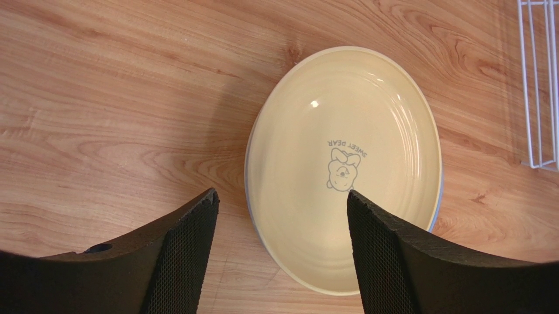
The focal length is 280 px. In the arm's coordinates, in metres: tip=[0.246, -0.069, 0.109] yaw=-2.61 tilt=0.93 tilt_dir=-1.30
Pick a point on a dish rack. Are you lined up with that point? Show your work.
Dish rack: at (540, 100)
Spot straight below the gripper: (243, 182)
Gap right in the picture ≈ 0.399 m
Gap up in the picture ≈ 0.105 m
Picture right, in the arm's axes = (cos(yaw), sin(yaw)) = (cos(-2.61), sin(-2.61)) = (-0.862, -0.507)
Picture up, in the arm's axes = (-sin(yaw), cos(yaw)) = (0.507, -0.862)
Move = gap right · picture right + gap up · picture up = 0.399 · (-0.862, -0.507) + 0.105 · (0.507, -0.862) = (-0.291, -0.293) m
Target = tip + move = (0.246, -0.069) + (-0.291, -0.293) = (-0.045, -0.362) m
Length of the move = √((-0.291)² + (-0.293)²) = 0.413 m
Lined up (within 0.02 m)? 0.413 ≥ 0.02, so no
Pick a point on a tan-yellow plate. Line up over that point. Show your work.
Tan-yellow plate: at (344, 136)
Spot straight below the gripper: (243, 182)
Gap right in the picture ≈ 0.088 m
Gap up in the picture ≈ 0.042 m
Picture right, in the arm's axes = (cos(yaw), sin(yaw)) = (cos(-2.61), sin(-2.61)) = (-0.862, -0.507)
Picture up, in the arm's axes = (-sin(yaw), cos(yaw)) = (0.507, -0.862)
Move = gap right · picture right + gap up · picture up = 0.088 · (-0.862, -0.507) + 0.042 · (0.507, -0.862) = (-0.055, -0.081) m
Target = tip + move = (0.246, -0.069) + (-0.055, -0.081) = (0.191, -0.150) m
Length of the move = √((-0.055)² + (-0.081)²) = 0.098 m
Lined up already (within 0.02 m)? 0.098 ≥ 0.02, so no
